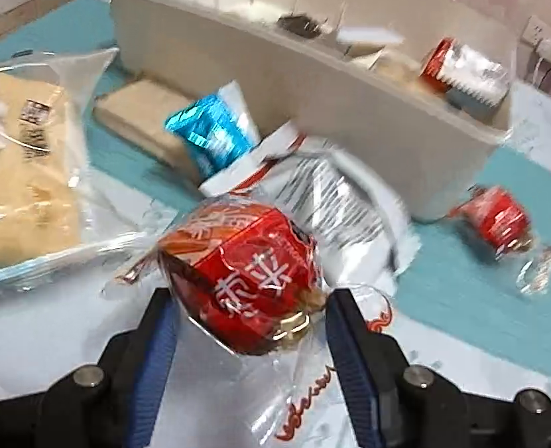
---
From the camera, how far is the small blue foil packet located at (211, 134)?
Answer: 0.213 meters
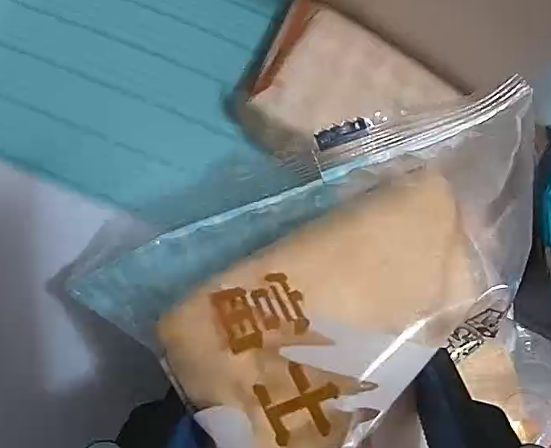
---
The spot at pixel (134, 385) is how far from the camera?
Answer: 0.129 meters
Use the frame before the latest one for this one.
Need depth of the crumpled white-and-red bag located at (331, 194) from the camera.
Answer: 0.195 meters
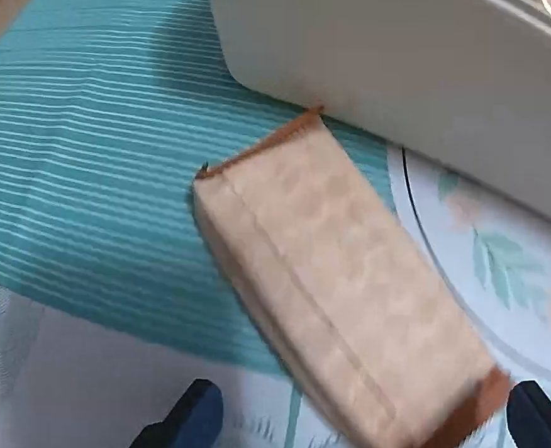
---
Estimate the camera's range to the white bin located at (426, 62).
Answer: 0.105 meters
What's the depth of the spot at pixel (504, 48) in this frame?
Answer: 0.085 meters
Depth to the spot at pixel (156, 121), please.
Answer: 0.153 meters
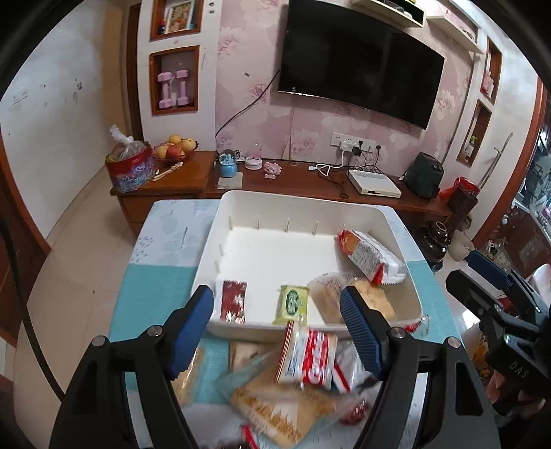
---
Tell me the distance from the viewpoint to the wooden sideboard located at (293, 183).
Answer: 1.137 meters
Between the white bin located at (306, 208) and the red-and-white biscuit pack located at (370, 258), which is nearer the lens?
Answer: The red-and-white biscuit pack
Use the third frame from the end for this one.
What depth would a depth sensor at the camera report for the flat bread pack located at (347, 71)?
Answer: 0.156 meters
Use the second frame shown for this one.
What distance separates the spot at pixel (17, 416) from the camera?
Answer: 0.117 meters
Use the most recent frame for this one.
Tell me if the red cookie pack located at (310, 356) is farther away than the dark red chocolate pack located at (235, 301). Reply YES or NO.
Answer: NO
